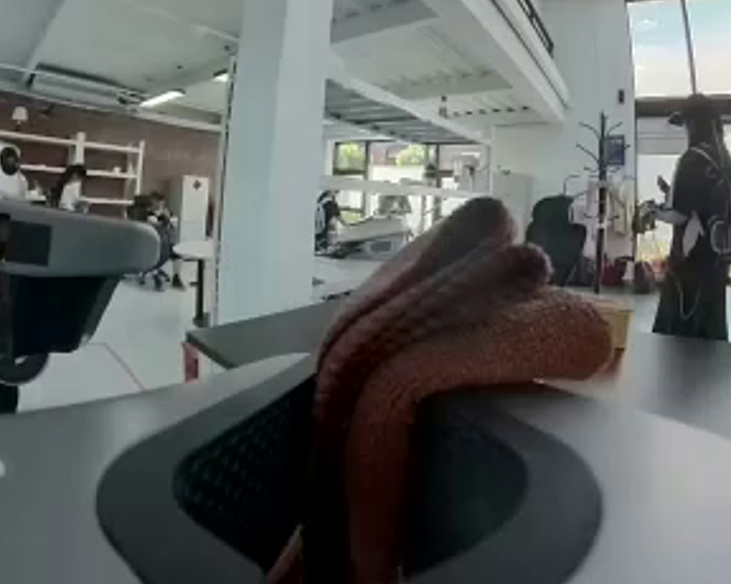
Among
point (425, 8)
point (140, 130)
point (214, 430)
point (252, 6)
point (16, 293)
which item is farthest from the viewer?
point (140, 130)

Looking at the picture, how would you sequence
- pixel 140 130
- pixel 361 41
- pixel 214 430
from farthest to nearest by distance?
pixel 140 130 → pixel 361 41 → pixel 214 430

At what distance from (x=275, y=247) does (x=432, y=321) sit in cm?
120.1

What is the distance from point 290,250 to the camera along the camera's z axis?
1.290 m

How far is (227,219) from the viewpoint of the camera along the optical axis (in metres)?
1.285

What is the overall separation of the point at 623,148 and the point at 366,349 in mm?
6378

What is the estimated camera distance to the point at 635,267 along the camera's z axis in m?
4.602

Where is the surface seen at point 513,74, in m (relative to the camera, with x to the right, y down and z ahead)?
(1.555, -2.137, 3.321)

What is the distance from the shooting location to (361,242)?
2.263 meters

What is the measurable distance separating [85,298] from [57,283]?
17 millimetres

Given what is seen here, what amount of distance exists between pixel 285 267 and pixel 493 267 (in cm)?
125.0

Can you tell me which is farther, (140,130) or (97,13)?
(140,130)

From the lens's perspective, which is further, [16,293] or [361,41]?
[361,41]

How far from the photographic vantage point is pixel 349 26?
112.44 inches

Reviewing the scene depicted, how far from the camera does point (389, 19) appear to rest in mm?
2605

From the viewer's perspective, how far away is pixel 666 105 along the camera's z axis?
4430 mm

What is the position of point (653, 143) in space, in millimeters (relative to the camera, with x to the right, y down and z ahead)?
(4400, -1964, 4682)

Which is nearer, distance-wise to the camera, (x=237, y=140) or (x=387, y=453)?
(x=387, y=453)

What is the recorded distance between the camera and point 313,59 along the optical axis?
3.757 feet

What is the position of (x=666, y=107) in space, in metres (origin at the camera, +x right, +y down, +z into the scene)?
(4.622, -2.466, 4.442)

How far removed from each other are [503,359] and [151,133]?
5.881 metres

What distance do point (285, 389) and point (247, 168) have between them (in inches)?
48.44

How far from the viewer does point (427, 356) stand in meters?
0.086
